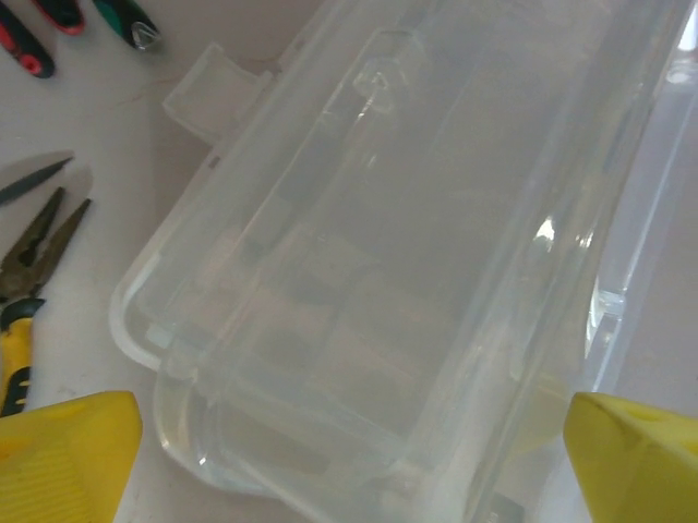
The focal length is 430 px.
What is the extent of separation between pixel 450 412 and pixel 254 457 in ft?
0.40

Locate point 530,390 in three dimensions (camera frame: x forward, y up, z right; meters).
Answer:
(0.283, -0.086, 0.122)

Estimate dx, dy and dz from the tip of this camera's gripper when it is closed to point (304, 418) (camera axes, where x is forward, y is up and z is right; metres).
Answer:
(0.160, -0.060, -0.026)

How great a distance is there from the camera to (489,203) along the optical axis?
0.30 meters

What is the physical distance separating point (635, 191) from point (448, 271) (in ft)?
0.58

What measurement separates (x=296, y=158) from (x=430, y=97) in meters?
0.11

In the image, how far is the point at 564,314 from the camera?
29.9 cm

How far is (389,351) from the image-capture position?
10.65 inches

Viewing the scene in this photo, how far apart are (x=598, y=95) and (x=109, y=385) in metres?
0.41

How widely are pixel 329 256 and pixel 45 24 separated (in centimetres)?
23.8

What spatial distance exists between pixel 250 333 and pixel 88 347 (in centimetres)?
9.0

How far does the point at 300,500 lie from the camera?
24.5 cm

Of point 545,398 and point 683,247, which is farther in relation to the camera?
point 683,247

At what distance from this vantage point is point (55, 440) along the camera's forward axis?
70 millimetres

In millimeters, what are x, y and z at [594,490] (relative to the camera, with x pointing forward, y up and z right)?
(87, -47, 51)

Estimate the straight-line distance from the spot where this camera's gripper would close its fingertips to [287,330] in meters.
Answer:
0.17

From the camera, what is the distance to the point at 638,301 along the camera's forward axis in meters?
0.31

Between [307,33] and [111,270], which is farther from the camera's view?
[307,33]

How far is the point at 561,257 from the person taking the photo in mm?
307

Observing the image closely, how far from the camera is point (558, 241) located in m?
0.31

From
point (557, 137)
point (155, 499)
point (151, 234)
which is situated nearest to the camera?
point (155, 499)

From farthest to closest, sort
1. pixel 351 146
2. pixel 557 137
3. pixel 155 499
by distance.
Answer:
pixel 557 137 → pixel 351 146 → pixel 155 499

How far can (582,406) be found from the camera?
0.290ft

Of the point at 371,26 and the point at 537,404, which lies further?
the point at 371,26

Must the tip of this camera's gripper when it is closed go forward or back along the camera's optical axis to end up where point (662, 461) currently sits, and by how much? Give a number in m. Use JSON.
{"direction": "back", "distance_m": 0.027}

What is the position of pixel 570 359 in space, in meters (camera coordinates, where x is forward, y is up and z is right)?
(0.294, -0.067, 0.155)

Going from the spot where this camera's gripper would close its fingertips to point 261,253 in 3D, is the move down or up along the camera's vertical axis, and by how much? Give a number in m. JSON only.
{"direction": "up", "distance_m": 0.039}
